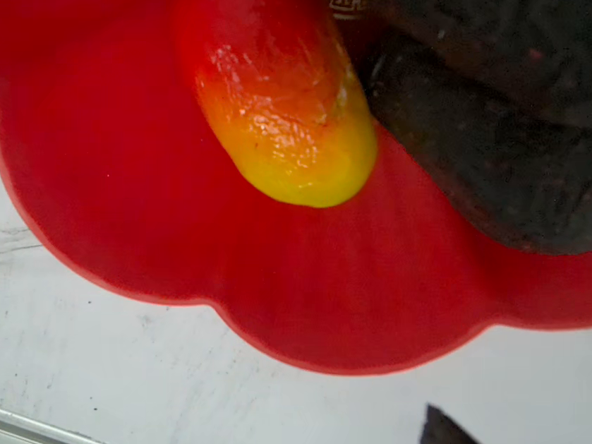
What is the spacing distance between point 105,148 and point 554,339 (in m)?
0.210

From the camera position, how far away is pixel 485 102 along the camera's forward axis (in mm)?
120

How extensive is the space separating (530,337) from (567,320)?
0.081 metres

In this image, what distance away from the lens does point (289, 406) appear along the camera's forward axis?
0.832 feet

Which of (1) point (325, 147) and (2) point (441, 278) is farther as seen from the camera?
(2) point (441, 278)

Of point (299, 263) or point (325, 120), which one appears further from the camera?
point (299, 263)

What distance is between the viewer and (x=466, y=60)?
0.100 metres

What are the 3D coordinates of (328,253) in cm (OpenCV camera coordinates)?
(0.9, 0.9, 16.6)

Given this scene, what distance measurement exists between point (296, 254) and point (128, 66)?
8.2cm

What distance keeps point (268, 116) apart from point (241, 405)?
6.86 inches

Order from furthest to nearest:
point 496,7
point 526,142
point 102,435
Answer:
point 102,435 > point 526,142 > point 496,7

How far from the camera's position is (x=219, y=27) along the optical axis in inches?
4.50

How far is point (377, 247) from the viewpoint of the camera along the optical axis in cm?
16.8

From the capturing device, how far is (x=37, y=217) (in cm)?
12.9

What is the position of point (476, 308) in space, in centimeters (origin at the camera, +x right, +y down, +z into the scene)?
(5.3, 2.4, 16.4)

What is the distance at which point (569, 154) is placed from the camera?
0.401ft

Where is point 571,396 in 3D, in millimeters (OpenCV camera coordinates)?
(124, 74, 262)

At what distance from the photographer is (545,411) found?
0.266 m

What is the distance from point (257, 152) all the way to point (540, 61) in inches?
2.51

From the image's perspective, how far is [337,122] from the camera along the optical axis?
0.411 feet

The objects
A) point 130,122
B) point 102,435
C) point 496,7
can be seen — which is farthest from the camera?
point 102,435

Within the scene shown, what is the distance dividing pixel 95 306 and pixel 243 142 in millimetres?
133

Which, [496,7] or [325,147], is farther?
[325,147]
